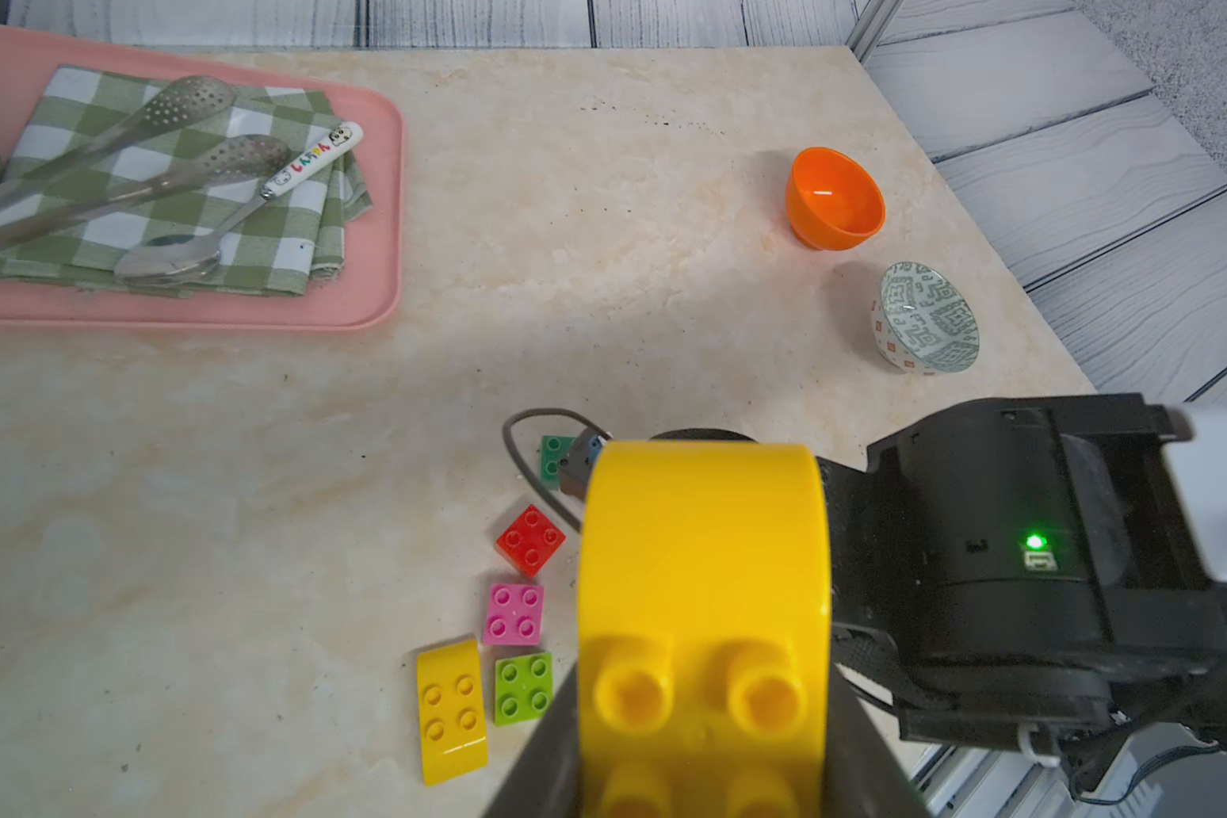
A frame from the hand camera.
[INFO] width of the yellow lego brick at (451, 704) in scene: 3 centimetres.
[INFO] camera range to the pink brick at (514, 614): 31 centimetres.
